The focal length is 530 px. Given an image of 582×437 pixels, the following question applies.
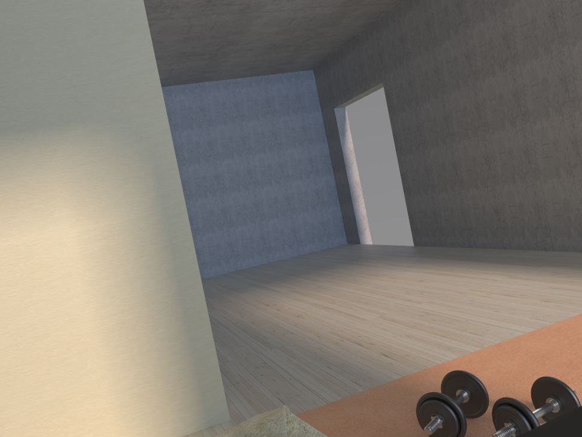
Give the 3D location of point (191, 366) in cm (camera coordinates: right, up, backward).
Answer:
(-43, -63, -228)

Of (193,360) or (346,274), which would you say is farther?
(346,274)

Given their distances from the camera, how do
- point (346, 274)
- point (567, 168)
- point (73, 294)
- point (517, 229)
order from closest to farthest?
point (73, 294), point (567, 168), point (517, 229), point (346, 274)

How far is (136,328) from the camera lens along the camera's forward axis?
7.24 feet

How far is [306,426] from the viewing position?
5.70 feet

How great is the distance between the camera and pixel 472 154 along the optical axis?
5.26m

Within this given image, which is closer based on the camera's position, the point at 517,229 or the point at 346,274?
the point at 517,229

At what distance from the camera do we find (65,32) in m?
2.14

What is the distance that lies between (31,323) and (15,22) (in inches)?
46.5

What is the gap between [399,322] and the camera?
3.32 metres

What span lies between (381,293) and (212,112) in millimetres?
4443

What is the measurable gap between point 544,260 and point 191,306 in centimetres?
318

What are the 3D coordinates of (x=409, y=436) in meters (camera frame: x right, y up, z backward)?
(0.42, -0.76, -1.86)

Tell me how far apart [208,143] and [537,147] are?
458cm

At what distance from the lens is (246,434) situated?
169cm

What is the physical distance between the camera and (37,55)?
211cm

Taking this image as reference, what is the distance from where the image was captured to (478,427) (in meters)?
1.83

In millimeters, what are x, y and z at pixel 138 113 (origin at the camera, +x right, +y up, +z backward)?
(-644, 443, -2230)

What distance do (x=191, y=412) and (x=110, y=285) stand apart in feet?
2.12

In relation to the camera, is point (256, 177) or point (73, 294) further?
point (256, 177)

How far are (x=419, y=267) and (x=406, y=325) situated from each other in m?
1.92

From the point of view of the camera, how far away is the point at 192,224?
7.54 meters

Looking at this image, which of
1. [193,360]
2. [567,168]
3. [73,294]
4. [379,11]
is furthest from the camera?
[379,11]
